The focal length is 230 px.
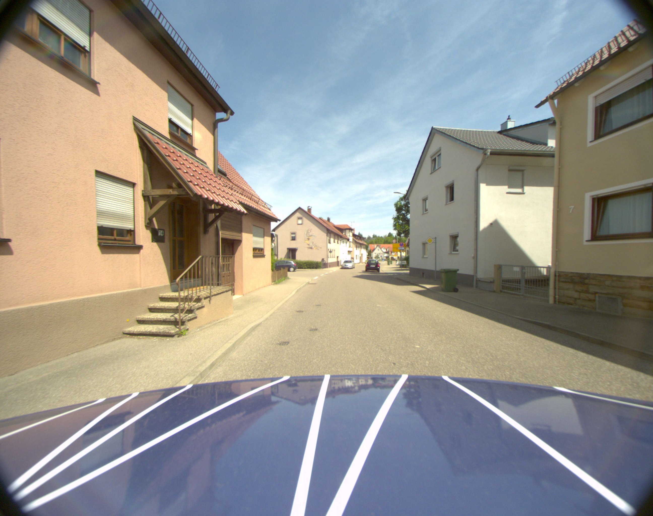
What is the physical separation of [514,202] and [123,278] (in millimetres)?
14951

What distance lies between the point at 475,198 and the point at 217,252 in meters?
11.8

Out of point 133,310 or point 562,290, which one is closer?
point 133,310

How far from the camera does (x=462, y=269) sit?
12.3m

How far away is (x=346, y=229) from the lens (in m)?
55.6

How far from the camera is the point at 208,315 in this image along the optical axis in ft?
16.9

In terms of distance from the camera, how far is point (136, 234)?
4.45 metres

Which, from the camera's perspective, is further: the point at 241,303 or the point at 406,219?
the point at 406,219

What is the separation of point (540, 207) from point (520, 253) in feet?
8.21

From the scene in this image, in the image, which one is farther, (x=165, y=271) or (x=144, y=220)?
(x=165, y=271)

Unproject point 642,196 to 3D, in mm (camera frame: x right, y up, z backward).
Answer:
(7583, 1531, -5521)

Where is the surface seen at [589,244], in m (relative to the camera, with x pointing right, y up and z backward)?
(7.55, 0.47, -6.60)

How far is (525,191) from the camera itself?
11.2 m

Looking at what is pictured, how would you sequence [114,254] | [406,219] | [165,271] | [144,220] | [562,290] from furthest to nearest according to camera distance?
[406,219] > [562,290] > [165,271] > [144,220] > [114,254]

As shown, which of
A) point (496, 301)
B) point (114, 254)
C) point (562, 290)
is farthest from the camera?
point (496, 301)

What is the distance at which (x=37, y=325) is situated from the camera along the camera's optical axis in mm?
3033

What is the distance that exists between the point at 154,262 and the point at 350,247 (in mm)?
53233

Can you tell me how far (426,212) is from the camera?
1689 cm

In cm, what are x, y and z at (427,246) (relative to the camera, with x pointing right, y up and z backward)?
(706, 101, -1630)

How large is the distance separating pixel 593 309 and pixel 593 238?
2.00 metres

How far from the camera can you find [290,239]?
3686 centimetres

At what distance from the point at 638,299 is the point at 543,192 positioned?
7879mm

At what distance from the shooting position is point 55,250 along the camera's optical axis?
10.7 ft
